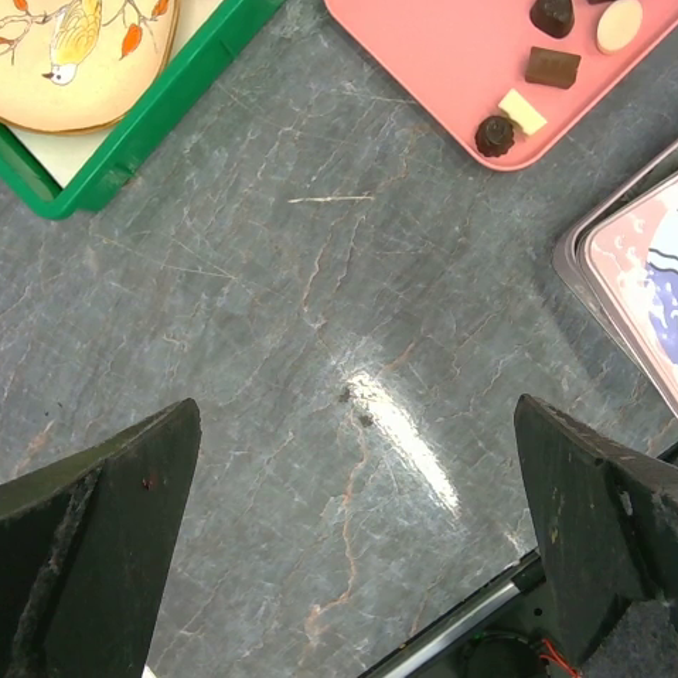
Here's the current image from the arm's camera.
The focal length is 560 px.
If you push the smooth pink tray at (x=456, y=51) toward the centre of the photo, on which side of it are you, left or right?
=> right
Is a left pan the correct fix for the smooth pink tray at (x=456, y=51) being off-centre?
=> no
